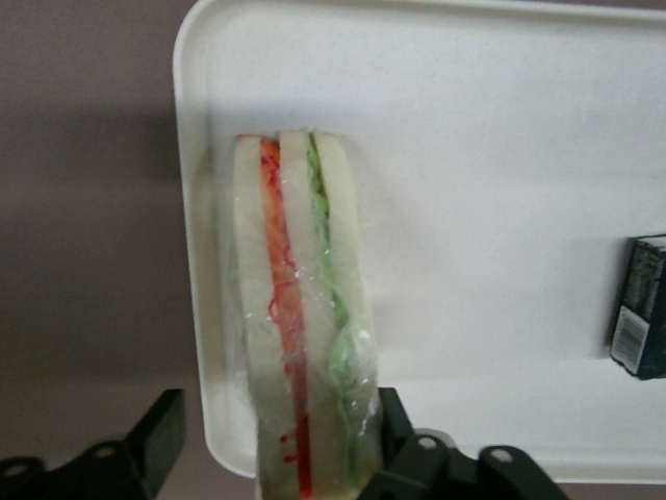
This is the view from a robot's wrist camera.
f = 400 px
- camera range gap the black box located at (x=640, y=306) over the sandwich located at (x=298, y=313): 0.075m
- the spot at (x=415, y=471) depth: 0.101m
- camera range to the cream tray located at (x=498, y=208): 0.202m
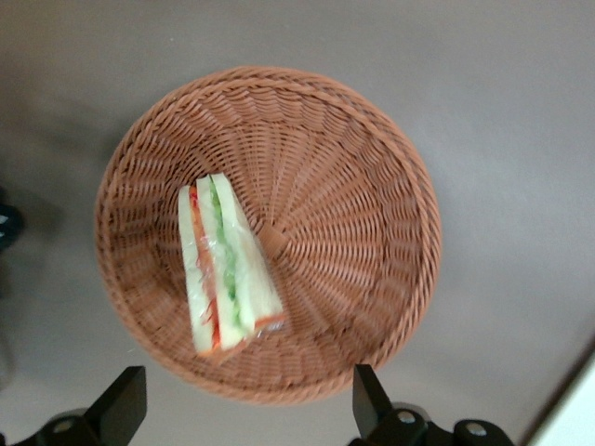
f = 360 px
- camera range gap the basket located at (x=372, y=186) over the sandwich located at (x=226, y=265): 0.063m
- the spot at (x=445, y=346) depth: 0.374m
- camera range to the spot at (x=76, y=329): 0.386m
